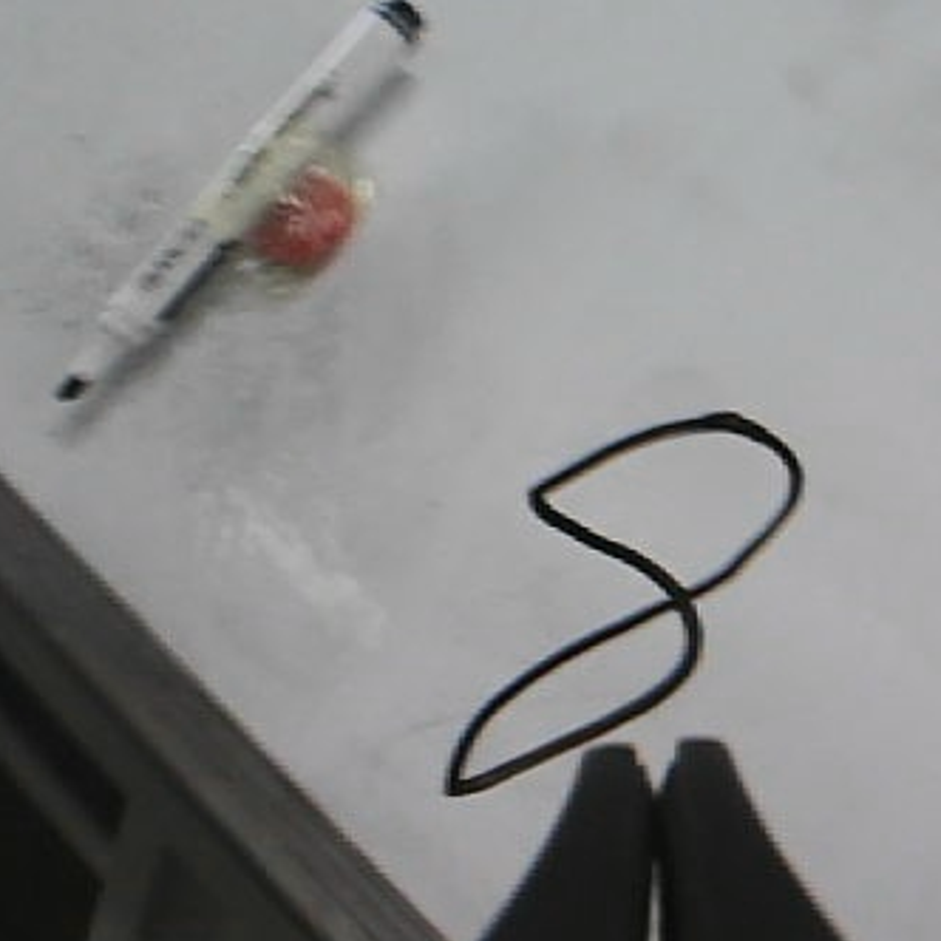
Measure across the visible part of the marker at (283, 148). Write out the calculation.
Real size ≈ 14.7 cm
Endpoints: (58, 398), (412, 7)
Size in the image = √((412 − 58)² + (398 − 7)²) = 527 px
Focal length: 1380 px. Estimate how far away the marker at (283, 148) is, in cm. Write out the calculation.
Depth = focal length × real size ÷ size in the image = 1380 × 14.7 ÷ 527 = 38.5 cm
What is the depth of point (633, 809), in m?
0.10
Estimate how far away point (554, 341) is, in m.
0.36
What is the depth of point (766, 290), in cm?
34.9
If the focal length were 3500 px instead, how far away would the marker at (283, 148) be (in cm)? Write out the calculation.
Depth = focal length × real size ÷ size in the image = 3500 × 14.7 ÷ 527 = 97.6 cm
